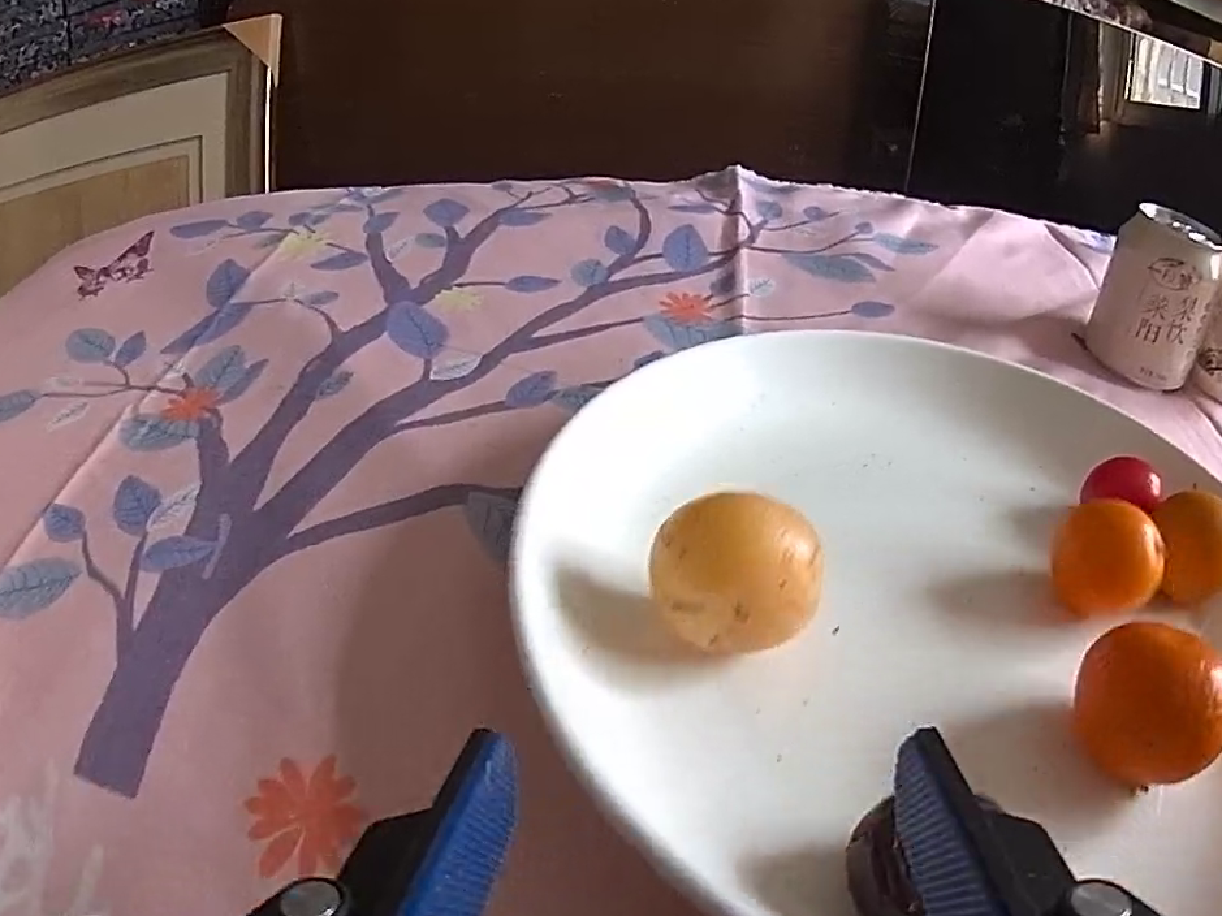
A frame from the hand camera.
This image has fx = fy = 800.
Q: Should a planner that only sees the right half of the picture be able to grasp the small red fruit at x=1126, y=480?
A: yes
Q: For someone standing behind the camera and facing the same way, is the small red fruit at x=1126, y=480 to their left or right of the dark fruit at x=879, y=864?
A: right
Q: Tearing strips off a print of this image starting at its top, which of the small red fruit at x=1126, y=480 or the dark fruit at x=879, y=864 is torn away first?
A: the small red fruit
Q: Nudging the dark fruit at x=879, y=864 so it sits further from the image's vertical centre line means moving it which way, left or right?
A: right
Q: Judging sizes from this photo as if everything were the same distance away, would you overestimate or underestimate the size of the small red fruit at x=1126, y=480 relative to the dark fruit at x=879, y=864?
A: underestimate
